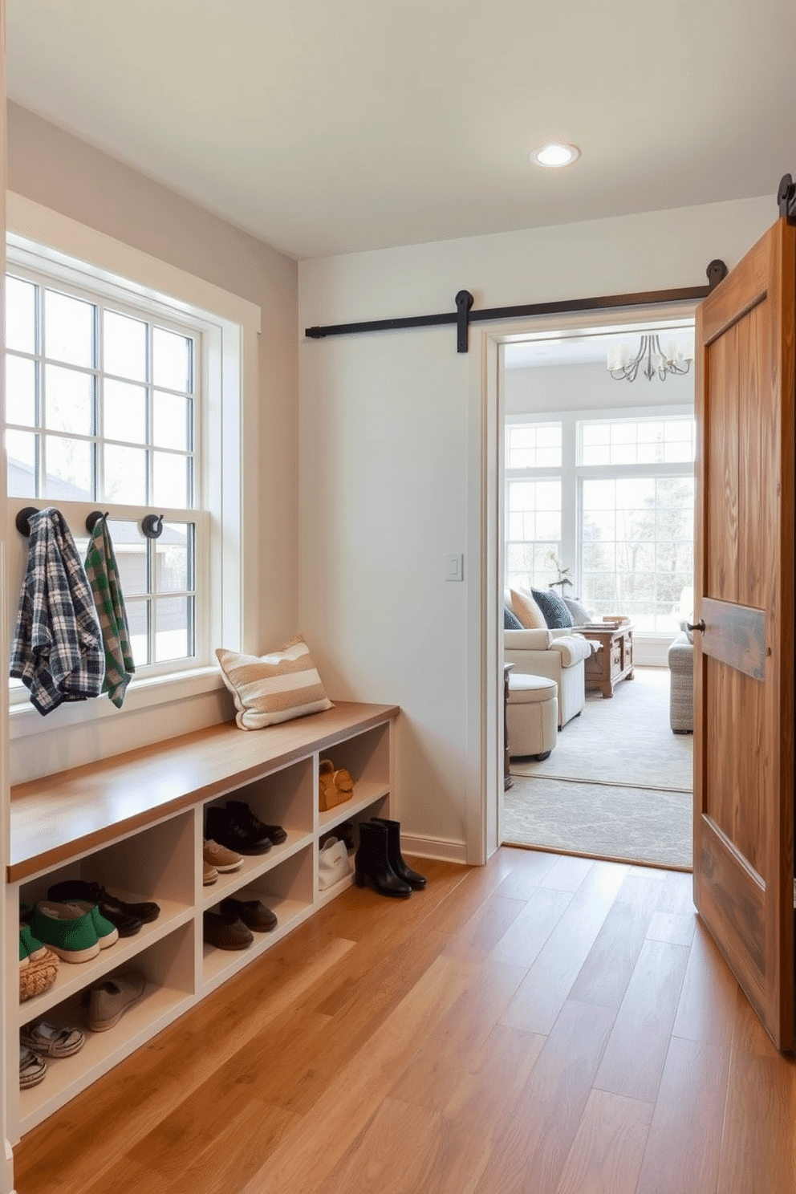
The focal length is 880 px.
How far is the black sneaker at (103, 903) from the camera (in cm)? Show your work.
Edges: (49, 887), (150, 922)
Real size across the view ≈ 27.4 cm
Apparent size = sqrt((150 - 49)^2 + (922 - 887)^2) = 107 px
Depth = focal length * real size / apparent size = 880 * 27.4 / 107 = 225.3 cm
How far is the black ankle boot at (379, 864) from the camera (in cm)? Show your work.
Edges: (360, 823), (390, 896)
Real size across the view ≈ 28.7 cm
Apparent size = sqrt((390 - 360)^2 + (896 - 823)^2) = 79 px
Depth = focal length * real size / apparent size = 880 * 28.7 / 79 = 319.7 cm
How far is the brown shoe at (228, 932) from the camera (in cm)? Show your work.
Edges: (203, 934), (253, 934)
Real size across the view ≈ 14.6 cm
Apparent size = 253 - 203 = 50 px
Depth = focal length * real size / apparent size = 880 * 14.6 / 50 = 257.0 cm
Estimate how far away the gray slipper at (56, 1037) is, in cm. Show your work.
Edges: (21, 1032), (82, 1047)
Real size across the view ≈ 14.4 cm
Apparent size = sqrt((82 - 21)^2 + (1047 - 1032)^2) = 63 px
Depth = focal length * real size / apparent size = 880 * 14.4 / 63 = 201.1 cm
